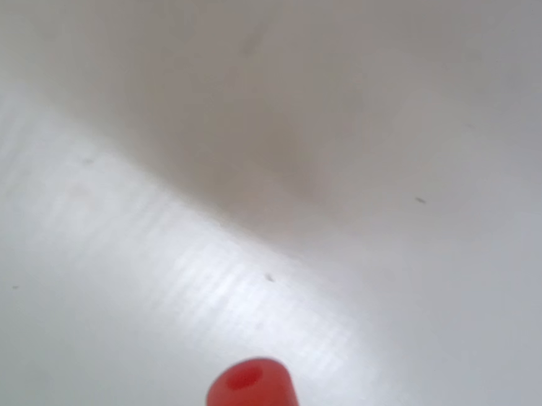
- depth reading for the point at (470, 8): 0.114 metres.
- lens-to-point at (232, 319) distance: 0.144 metres.
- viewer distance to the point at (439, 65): 0.119 metres.
